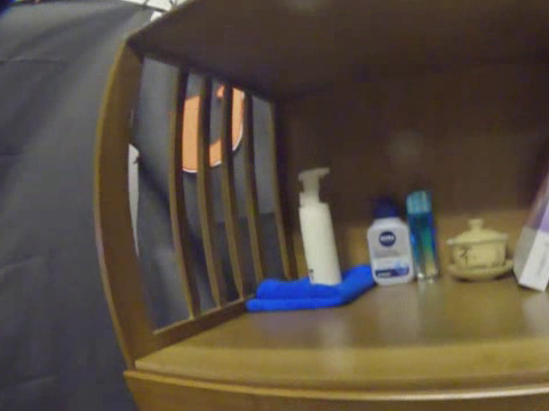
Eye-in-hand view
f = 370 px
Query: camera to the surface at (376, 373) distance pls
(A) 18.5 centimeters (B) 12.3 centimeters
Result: (A)
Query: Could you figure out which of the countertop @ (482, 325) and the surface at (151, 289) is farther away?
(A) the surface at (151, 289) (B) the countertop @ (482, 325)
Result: (A)
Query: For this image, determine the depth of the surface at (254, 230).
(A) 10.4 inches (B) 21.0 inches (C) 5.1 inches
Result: (B)
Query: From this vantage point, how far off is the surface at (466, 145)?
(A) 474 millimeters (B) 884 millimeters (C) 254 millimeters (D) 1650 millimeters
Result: (A)
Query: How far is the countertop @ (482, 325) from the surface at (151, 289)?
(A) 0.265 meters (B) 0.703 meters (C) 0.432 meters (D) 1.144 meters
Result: (D)
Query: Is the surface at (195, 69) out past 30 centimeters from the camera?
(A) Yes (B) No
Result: (A)
